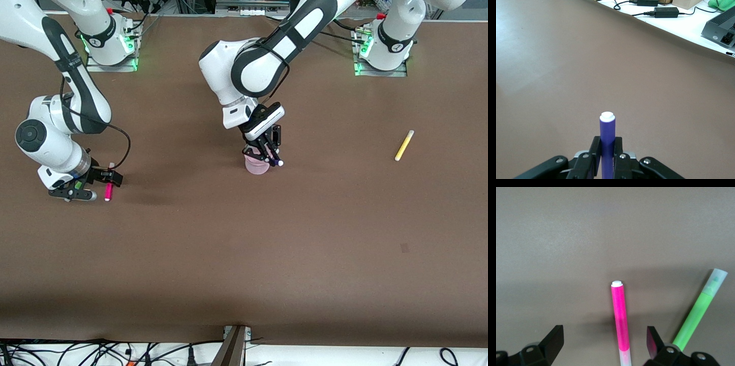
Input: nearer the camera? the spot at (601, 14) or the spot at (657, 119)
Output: the spot at (657, 119)
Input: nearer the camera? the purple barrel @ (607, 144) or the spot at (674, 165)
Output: the purple barrel @ (607, 144)
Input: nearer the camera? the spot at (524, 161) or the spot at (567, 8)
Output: the spot at (524, 161)
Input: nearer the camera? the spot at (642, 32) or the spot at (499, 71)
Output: the spot at (499, 71)
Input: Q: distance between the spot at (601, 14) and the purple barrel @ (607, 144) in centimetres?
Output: 66.3 cm
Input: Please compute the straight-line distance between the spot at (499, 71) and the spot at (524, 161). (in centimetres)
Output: 30.9 cm
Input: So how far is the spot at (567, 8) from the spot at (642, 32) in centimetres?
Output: 41.1 cm
